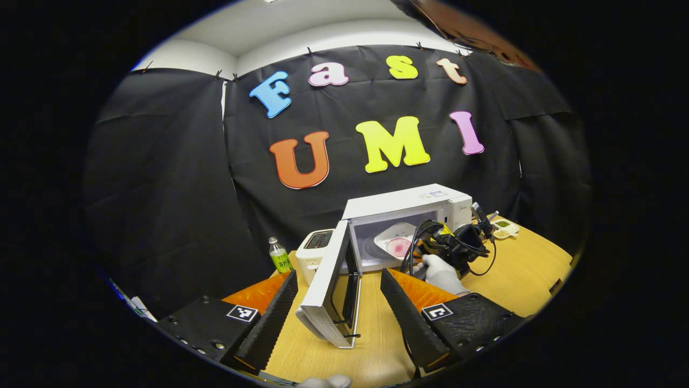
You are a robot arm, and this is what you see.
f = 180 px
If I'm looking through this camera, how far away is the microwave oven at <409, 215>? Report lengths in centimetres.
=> 45.6 centimetres
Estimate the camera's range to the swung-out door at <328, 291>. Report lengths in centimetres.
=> 19.5 centimetres
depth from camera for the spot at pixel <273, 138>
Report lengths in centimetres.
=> 78.4 centimetres
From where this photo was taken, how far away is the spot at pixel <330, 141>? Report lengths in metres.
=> 0.799 metres
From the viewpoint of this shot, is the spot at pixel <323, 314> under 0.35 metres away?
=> yes
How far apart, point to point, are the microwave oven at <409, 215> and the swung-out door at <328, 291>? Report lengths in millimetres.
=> 343 millimetres
